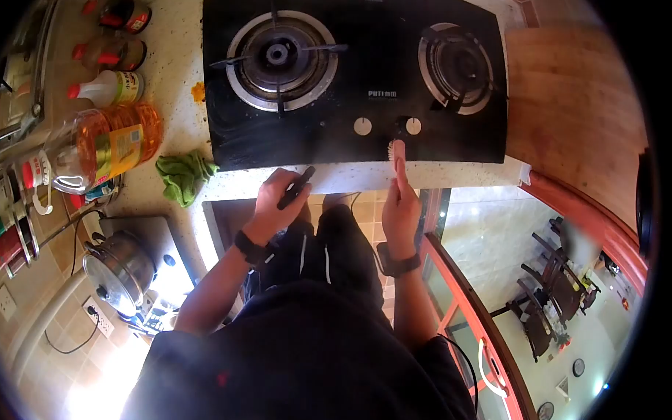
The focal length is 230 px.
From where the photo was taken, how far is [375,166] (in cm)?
48.1

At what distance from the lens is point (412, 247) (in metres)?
0.40

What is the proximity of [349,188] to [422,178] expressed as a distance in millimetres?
179

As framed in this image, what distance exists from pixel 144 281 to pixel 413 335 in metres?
0.68

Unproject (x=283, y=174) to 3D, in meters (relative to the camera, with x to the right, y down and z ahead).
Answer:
(-0.093, -0.064, 0.394)

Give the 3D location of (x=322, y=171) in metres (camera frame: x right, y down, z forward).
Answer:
(-0.027, -0.082, 0.474)

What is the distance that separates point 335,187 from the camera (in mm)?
492

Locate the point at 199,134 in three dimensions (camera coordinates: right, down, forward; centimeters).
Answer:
(-29.6, -16.7, 40.9)

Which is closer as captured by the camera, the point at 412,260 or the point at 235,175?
the point at 412,260

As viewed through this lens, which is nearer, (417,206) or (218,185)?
(417,206)

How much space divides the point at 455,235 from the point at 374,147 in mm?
1383

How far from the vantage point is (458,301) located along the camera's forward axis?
1.00 metres

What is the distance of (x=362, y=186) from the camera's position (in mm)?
497

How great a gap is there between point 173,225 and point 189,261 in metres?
0.12

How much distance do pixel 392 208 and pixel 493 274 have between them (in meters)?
2.19

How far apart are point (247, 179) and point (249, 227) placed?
135 mm

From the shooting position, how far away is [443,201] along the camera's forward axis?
1.40 m

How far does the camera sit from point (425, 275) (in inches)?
57.20

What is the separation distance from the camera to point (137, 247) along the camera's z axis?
43.3 centimetres

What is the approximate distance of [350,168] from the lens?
475 mm
